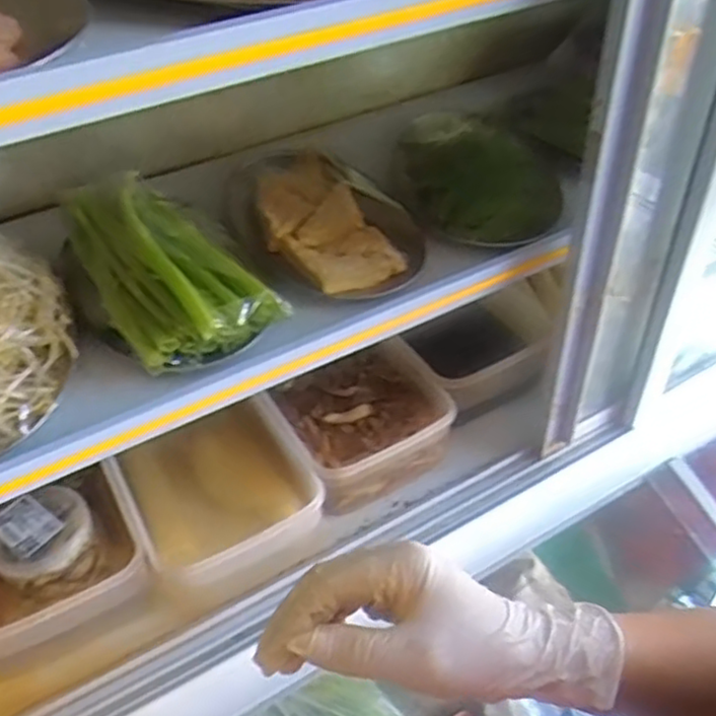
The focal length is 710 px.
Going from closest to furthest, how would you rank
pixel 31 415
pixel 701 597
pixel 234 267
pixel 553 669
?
pixel 553 669 < pixel 31 415 < pixel 234 267 < pixel 701 597

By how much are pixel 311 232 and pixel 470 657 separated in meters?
0.442

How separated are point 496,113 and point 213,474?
53.0 centimetres

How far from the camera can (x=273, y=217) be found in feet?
2.153

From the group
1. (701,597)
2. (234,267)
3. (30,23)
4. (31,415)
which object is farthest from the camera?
(701,597)

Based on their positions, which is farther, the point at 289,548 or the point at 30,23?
the point at 289,548

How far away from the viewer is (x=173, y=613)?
25.73 inches

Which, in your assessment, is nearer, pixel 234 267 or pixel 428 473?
pixel 234 267

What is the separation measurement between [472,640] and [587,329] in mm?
416

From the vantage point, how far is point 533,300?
0.862m

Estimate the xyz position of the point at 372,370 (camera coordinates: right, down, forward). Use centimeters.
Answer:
(1.7, 1.4, 80.4)

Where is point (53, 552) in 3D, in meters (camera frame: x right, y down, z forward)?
(-0.264, 0.168, 0.614)

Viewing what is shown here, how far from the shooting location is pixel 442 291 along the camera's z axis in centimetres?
58.5

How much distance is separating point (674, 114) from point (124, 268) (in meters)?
0.462

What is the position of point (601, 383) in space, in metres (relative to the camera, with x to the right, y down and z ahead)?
(0.254, 0.027, 0.737)

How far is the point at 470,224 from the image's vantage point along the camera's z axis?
680mm

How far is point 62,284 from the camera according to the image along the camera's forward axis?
24.14 inches

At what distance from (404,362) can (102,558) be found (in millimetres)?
367

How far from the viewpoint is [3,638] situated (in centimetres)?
58.0

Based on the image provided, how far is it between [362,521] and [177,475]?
197 mm

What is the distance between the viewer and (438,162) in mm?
770

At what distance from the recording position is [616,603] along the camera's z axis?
982 mm

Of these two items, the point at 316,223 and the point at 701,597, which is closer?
the point at 316,223
